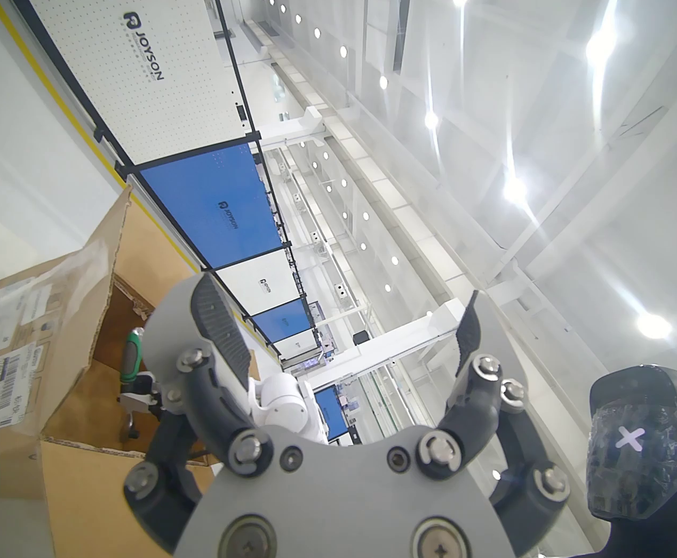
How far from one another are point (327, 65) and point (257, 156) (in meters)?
7.24

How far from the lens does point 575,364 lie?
3.97 m

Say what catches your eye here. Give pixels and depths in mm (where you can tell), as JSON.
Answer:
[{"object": "green handle", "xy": [132, 352], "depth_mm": 383}, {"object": "box", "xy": [61, 297]}]

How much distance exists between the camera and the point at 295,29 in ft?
25.83

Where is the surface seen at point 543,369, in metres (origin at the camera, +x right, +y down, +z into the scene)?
(3.677, 1.626, 4.302)

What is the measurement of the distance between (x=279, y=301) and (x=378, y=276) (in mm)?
4320

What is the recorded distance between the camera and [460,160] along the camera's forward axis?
5.03 m

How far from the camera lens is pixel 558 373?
4.27 meters

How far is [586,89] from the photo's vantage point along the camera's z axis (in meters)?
2.74

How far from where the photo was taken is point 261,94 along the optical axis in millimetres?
7797

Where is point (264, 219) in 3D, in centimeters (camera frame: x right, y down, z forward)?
(-86.4, -70.1, 299.4)

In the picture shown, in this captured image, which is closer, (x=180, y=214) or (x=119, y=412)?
(x=119, y=412)

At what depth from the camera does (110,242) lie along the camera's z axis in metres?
0.22

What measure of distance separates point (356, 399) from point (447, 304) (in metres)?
4.19

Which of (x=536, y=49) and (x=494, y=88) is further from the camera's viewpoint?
(x=494, y=88)

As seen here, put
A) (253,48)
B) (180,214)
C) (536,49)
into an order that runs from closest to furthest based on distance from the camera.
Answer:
1. (180,214)
2. (536,49)
3. (253,48)

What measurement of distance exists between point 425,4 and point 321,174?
5.08 m

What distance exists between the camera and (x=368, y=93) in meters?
6.57
